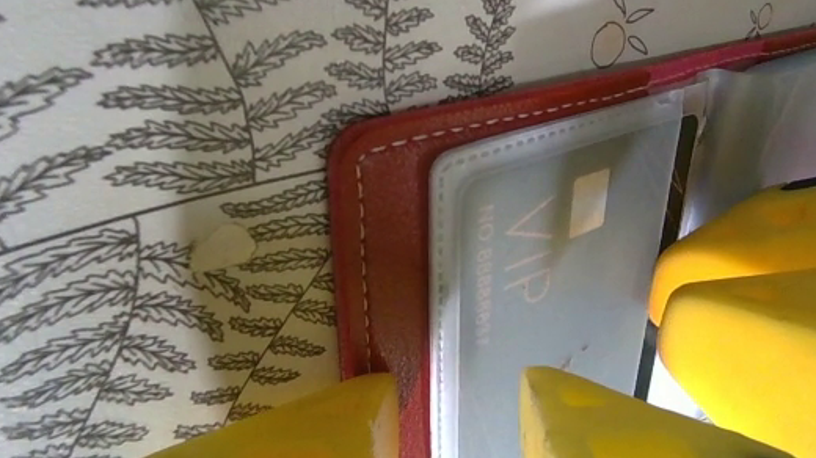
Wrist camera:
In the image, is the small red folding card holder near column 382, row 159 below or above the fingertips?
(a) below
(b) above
(b)

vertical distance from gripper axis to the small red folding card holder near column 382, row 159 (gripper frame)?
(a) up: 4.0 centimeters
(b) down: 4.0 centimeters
(a)

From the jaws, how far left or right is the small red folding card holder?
left: 1.0 centimeters

